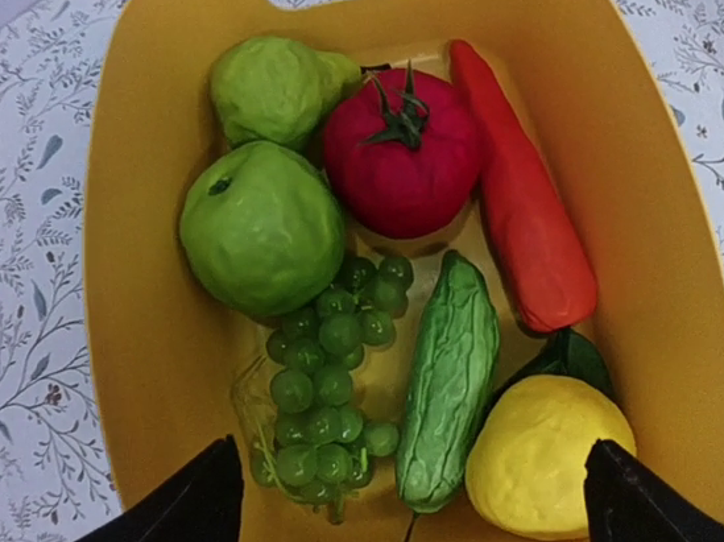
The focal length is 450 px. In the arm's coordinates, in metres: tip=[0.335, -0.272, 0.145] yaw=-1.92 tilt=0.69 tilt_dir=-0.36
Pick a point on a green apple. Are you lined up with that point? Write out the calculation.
Green apple: pixel (263, 219)
Going straight down, the gripper lands at: (413, 413)
Error right in the image ≈ -0.060 m
Error up in the image ≈ 0.078 m
Image right, in the arm's axes = (cos(yaw), sin(yaw)) = (cos(-1.92), sin(-1.92)) = (-0.342, -0.940)
Image up, in the arm's axes = (-sin(yaw), cos(yaw)) = (0.940, -0.342)
Move = error right · image right + error up · image up = -0.060 · (-0.342, -0.940) + 0.078 · (0.940, -0.342) = (0.094, 0.030) m
Goal = tip + move = (0.335, -0.272) + (0.094, 0.030) = (0.429, -0.242) m
Distance to move = √(0.094² + 0.030²) = 0.099 m
Lined up (within 0.02 m)? 0.099 ≥ 0.02, so no
